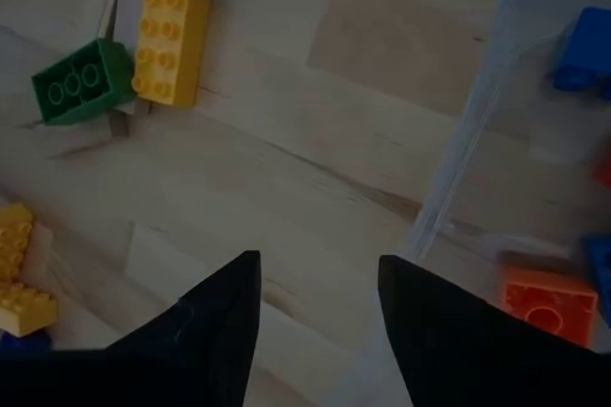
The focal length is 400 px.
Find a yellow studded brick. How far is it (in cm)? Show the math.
Pixel: (172, 43)
Edge pixels: (138, 41), (202, 49)
Apparent size = sqrt((202 - 138)^2 + (49 - 41)^2) = 64 px
Actual size: about 3.7 cm
Depth = focal length * actual size / apparent size = 400 * 3.7 / 64 = 23.1 cm
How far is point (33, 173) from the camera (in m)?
0.32
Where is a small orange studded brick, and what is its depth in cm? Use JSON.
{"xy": [550, 305], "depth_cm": 15.7}
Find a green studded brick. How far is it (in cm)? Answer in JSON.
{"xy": [81, 85], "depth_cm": 23.3}
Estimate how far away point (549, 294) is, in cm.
15.8
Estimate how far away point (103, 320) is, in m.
0.31
